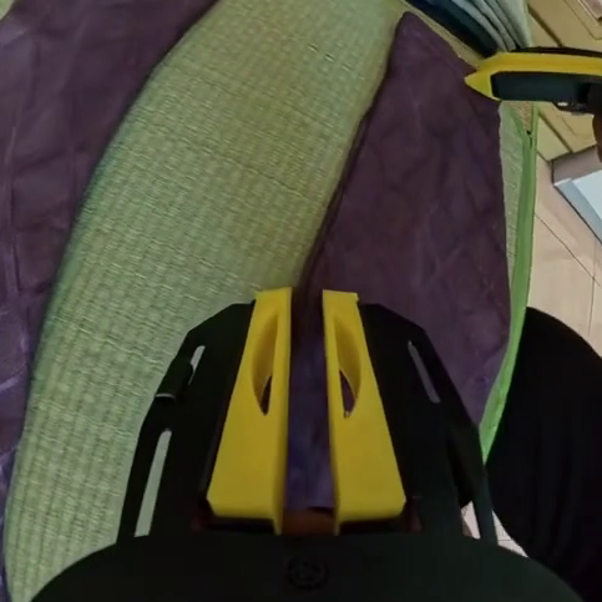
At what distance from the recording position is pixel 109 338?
0.194 metres

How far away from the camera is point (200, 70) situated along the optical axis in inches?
9.31

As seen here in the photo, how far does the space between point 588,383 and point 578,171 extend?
2.008 metres

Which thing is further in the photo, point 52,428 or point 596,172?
point 596,172

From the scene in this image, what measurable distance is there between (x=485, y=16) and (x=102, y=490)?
2.048 feet

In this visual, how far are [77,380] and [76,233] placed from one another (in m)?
0.091

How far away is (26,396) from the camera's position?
16.5 cm

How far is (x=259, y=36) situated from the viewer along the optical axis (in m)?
0.259

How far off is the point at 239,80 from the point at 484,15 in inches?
14.01

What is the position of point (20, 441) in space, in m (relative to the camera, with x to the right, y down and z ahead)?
(-0.172, 0.085, 0.163)

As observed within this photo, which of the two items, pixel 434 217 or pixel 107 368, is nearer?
pixel 107 368

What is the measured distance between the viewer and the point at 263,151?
24.5cm

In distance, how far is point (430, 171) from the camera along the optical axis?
266 mm

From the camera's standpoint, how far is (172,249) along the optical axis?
214 mm

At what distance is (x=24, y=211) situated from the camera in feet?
0.562

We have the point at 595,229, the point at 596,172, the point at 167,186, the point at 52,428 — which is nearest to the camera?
the point at 52,428

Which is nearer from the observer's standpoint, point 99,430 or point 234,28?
point 99,430

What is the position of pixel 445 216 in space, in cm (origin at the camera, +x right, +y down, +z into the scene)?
(11.5, -6.8, 26.1)

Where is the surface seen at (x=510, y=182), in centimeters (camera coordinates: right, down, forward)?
(24.3, -13.9, 35.2)

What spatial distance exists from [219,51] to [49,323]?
9.57 inches

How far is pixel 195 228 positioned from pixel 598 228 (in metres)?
2.709

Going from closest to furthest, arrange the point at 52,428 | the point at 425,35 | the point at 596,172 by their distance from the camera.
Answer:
the point at 52,428
the point at 425,35
the point at 596,172

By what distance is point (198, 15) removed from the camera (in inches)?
9.08
